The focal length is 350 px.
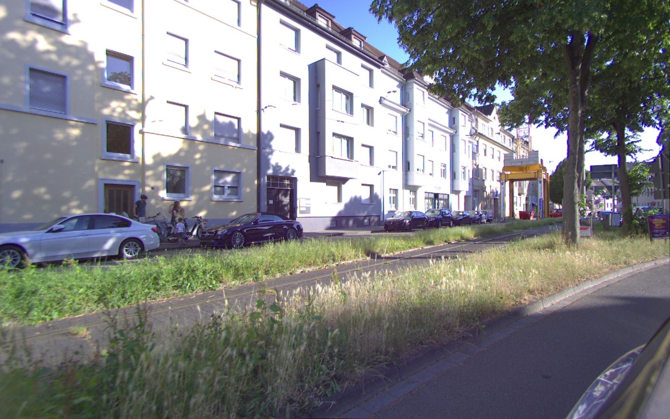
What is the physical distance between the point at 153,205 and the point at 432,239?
12406 mm

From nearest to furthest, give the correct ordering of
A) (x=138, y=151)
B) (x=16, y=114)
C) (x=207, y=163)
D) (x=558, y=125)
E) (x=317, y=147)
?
(x=16, y=114) → (x=138, y=151) → (x=207, y=163) → (x=558, y=125) → (x=317, y=147)

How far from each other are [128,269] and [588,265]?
908 cm

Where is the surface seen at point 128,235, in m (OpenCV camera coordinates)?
(-6.26, 0.90, 10.75)

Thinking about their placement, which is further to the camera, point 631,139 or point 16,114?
point 631,139

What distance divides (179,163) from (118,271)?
11.4 meters

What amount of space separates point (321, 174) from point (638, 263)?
17.2 metres

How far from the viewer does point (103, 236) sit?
33.6 feet

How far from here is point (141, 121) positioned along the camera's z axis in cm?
1534

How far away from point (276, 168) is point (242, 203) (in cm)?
313

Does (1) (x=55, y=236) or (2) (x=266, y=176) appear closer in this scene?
(1) (x=55, y=236)

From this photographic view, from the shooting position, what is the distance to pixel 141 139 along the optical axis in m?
15.3

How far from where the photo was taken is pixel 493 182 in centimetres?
5360

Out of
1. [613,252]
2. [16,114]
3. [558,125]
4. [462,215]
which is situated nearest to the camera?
[613,252]

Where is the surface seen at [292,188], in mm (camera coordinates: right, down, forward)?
(-2407, -1043, 22107)

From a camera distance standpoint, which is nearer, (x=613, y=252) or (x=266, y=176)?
(x=613, y=252)

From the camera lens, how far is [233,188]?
19.0 meters

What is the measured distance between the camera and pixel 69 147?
13.3 metres

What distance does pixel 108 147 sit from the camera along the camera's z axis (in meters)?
17.2

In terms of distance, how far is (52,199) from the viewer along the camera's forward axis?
12861 millimetres

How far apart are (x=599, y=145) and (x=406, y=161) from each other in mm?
16630

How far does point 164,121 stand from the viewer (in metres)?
16.0

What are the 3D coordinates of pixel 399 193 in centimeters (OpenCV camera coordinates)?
(640, -108, 3208)
